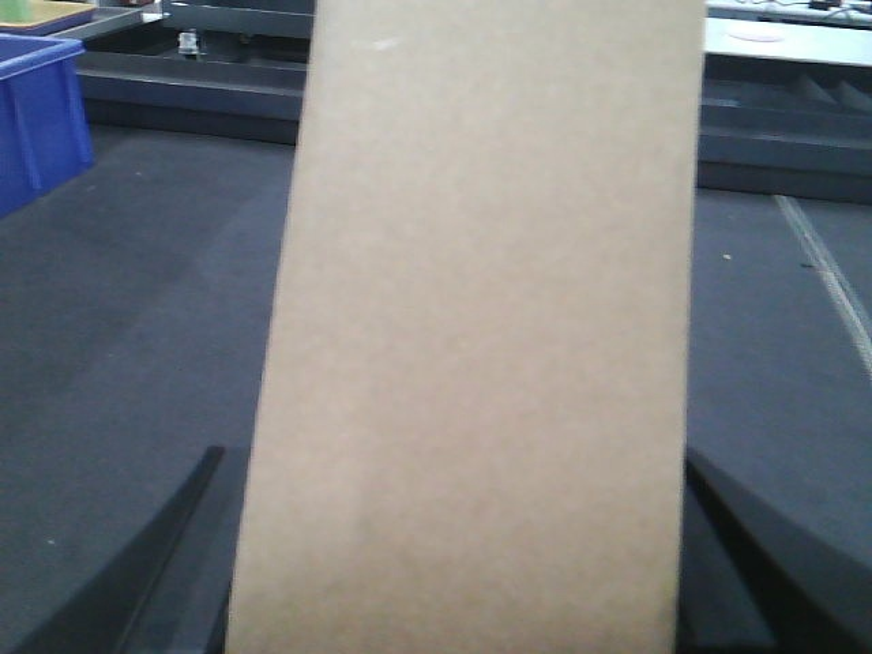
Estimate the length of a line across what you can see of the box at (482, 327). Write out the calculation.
True size ≈ 5.1 cm
Opposite edges: (271, 317), (687, 337)
Apparent size = √((687 − 271)² + (337 − 317)²) = 416 px
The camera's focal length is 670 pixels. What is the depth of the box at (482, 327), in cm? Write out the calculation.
Depth = focal length × true size / apparent size = 670 × 5.1 / 416 = 8.2 cm
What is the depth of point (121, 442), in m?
0.530
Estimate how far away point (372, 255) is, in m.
0.083
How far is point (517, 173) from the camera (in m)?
0.083
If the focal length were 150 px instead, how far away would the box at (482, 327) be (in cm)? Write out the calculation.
Depth = focal length × true size / apparent size = 150 × 5.1 / 416 = 1.8 cm
